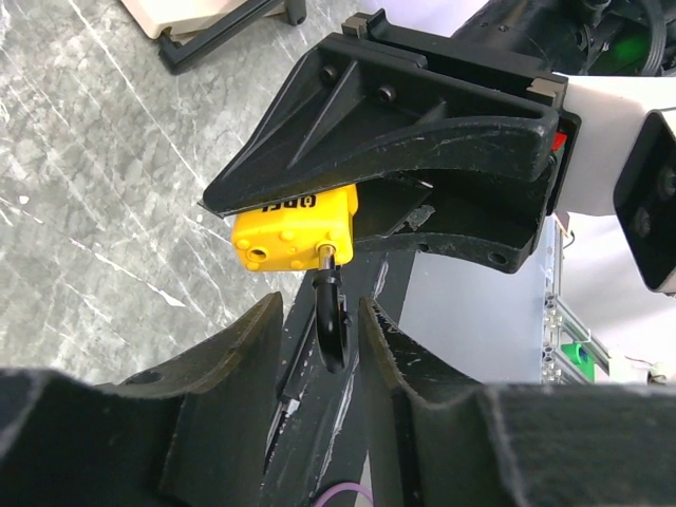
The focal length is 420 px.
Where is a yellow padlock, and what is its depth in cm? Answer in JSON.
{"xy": [280, 237], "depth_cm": 14.8}
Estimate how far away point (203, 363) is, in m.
0.09
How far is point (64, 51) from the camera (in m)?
0.37
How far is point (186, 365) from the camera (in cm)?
8.3
